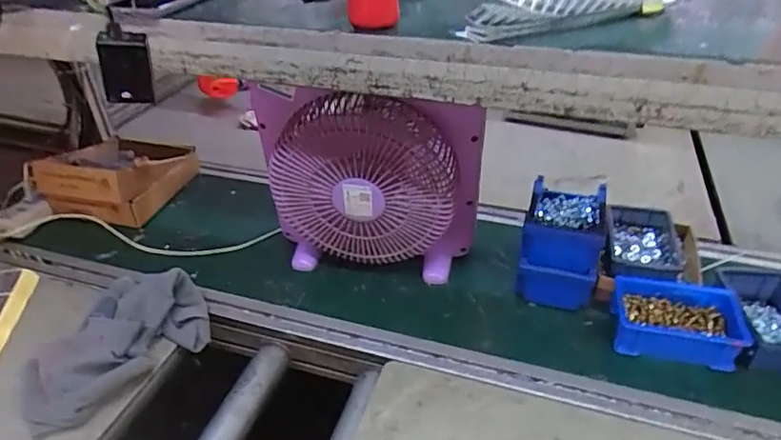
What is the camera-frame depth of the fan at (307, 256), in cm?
75.8
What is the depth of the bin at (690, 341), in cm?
71.2
